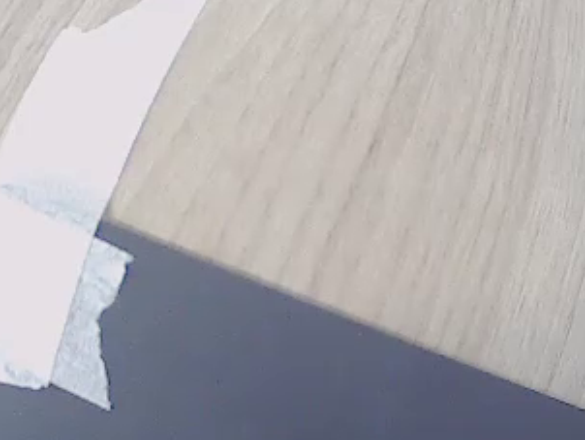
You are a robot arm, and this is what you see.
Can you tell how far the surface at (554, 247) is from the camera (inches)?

4.5 in

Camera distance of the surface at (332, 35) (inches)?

4.4 in

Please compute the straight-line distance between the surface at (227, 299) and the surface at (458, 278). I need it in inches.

1.8 in

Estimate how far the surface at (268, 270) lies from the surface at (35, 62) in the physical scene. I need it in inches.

2.8 in

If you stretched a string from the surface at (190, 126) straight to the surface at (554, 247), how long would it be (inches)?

3.3 in

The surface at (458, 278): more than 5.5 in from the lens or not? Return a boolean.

false

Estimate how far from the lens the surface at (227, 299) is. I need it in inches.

4.0 in

